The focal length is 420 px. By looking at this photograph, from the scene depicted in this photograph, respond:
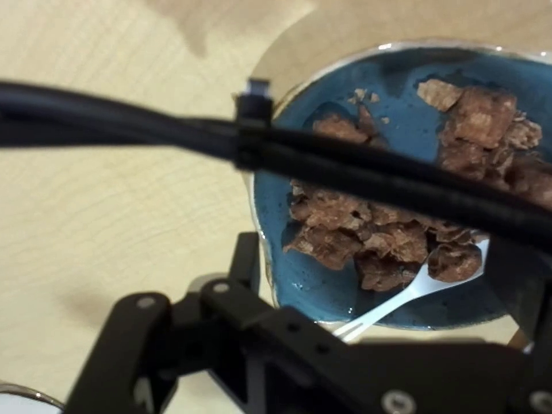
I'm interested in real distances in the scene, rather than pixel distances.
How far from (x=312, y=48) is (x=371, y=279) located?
147 millimetres

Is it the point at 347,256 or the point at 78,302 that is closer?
the point at 347,256

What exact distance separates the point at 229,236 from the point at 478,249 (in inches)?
6.80

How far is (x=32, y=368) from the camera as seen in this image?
51.2 centimetres

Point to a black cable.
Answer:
(414,184)

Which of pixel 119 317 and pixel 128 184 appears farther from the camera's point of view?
pixel 128 184

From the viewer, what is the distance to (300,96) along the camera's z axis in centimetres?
21.6

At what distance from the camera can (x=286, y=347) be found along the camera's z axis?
0.09 meters

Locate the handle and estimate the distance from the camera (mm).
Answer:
[386, 307], 283 mm

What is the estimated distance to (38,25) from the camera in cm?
26.7

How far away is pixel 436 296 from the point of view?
278 mm

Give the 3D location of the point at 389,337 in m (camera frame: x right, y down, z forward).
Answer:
(0.091, 0.104, 0.332)

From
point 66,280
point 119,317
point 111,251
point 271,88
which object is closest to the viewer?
point 119,317

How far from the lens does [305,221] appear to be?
0.889 ft

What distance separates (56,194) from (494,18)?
323mm

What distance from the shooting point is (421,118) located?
23.0cm

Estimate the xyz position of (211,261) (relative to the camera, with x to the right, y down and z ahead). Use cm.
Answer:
(-5.1, 4.4, 33.9)

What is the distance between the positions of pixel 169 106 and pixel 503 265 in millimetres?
214

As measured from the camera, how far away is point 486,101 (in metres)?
0.20
